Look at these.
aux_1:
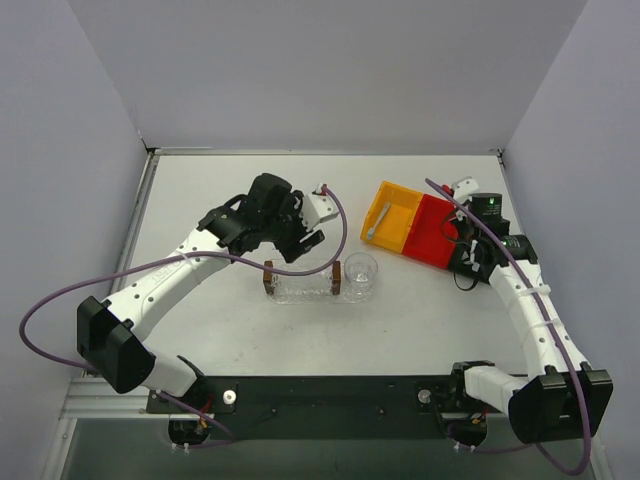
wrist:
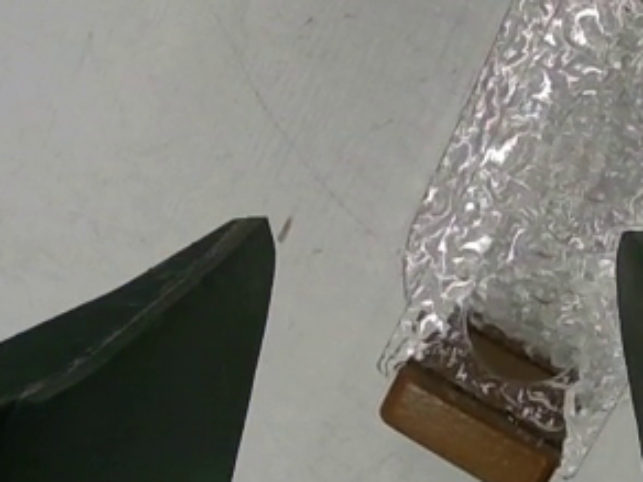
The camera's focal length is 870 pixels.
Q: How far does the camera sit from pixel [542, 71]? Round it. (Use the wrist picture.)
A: 0.33 meters.
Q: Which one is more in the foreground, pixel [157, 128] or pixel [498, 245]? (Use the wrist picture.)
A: Pixel [498, 245].
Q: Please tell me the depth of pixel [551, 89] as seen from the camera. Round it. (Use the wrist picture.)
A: 0.33 meters.
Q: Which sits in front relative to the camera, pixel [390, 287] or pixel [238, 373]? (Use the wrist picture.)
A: Pixel [238, 373].
